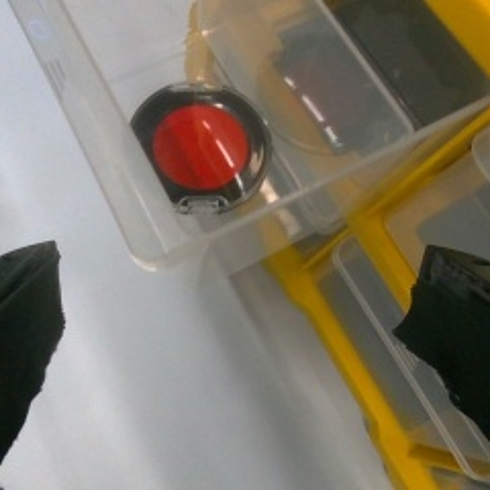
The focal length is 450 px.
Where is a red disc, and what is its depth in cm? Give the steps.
Pixel: (199, 137)
Opposite edges: (154, 147), (248, 147)
Size in the image = 248 - 154 = 94 px
Physical size ≈ 4.0 cm
Depth = focal length * physical size / size in the image = 450 * 4.0 / 94 = 19.1 cm
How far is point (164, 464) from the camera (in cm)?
26.3
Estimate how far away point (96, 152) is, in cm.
11.2
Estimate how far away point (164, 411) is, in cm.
27.3
